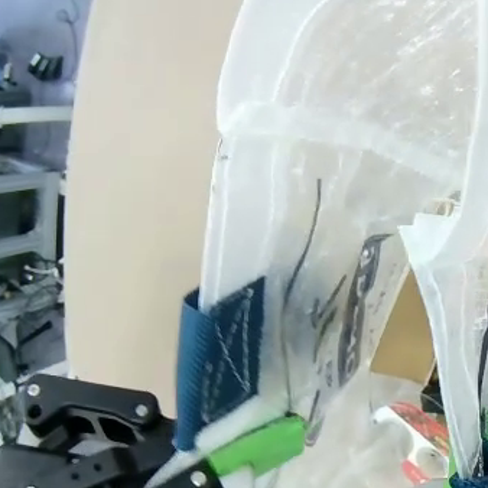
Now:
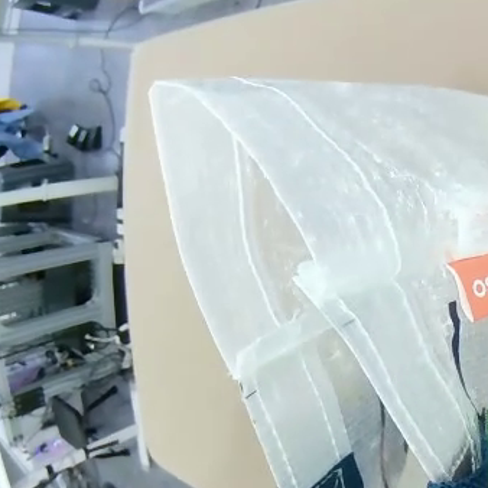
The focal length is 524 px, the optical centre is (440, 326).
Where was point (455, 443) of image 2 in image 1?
moved
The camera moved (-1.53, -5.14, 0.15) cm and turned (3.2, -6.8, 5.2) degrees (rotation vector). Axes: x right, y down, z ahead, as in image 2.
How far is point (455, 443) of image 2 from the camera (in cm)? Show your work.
In image 1: it moved, so can't triangulate
Depth by eye ~ 11.2 cm
